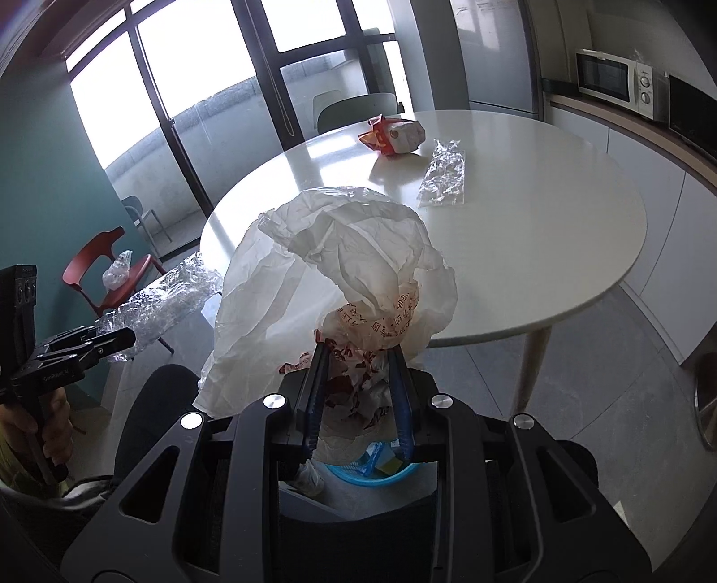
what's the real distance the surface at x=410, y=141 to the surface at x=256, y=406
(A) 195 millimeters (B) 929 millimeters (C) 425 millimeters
(C) 425 millimeters

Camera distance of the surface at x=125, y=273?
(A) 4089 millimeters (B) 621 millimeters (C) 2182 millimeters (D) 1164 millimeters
(D) 1164 millimeters

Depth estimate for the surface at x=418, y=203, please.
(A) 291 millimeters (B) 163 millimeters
(A) 291 millimeters

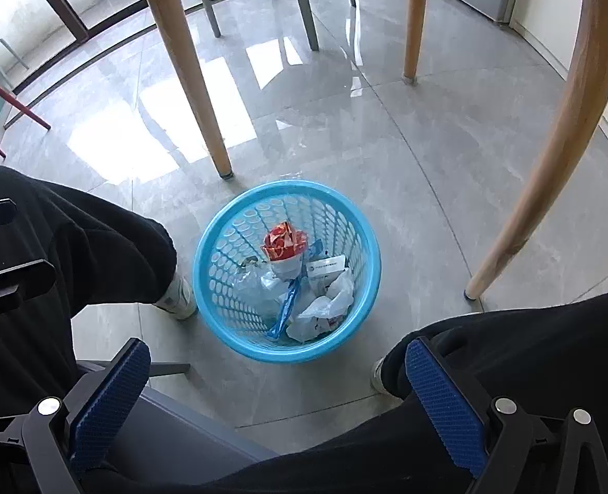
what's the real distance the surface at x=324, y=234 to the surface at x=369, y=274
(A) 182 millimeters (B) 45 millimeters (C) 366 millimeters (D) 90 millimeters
(A) 182 millimeters

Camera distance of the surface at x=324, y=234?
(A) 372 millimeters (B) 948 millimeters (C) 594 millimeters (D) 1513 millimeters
(C) 594 millimeters

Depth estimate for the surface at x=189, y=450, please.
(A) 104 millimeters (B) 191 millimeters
(B) 191 millimeters

